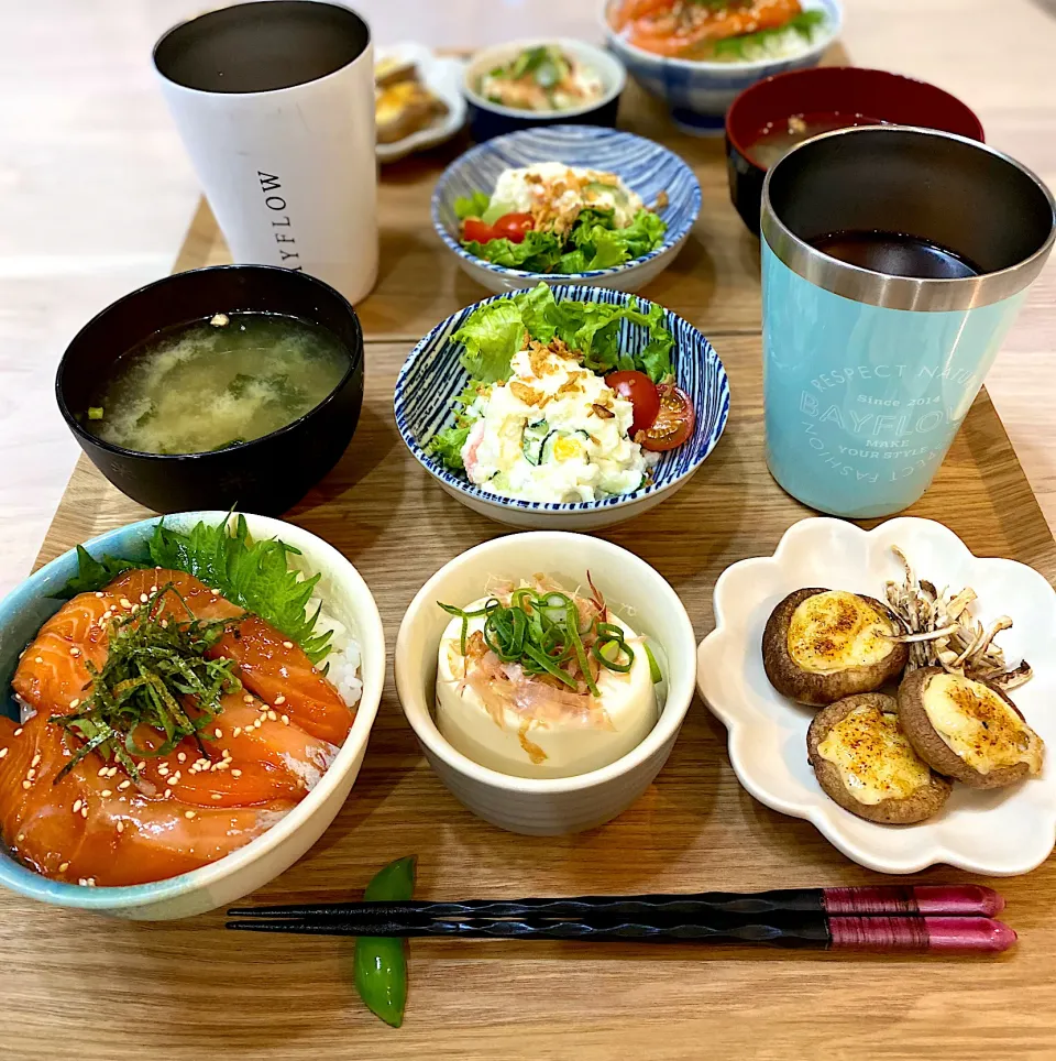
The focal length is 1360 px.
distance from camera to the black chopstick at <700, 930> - 15.4 inches.
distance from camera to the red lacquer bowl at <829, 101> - 24.9 inches.
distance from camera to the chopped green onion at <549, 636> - 16.1 inches.
